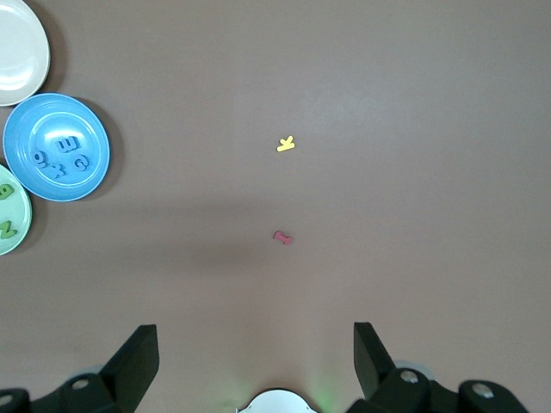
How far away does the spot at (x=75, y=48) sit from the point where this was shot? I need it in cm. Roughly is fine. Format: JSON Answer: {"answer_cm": 60}
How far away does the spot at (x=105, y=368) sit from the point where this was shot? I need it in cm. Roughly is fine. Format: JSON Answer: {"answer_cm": 12}
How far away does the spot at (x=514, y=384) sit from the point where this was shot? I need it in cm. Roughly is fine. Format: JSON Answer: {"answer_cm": 72}
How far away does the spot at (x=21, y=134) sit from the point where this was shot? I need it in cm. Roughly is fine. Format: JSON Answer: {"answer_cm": 62}
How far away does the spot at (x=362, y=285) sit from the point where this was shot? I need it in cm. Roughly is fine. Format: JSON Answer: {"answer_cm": 68}
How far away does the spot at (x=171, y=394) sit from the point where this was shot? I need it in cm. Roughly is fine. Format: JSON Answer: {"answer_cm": 73}
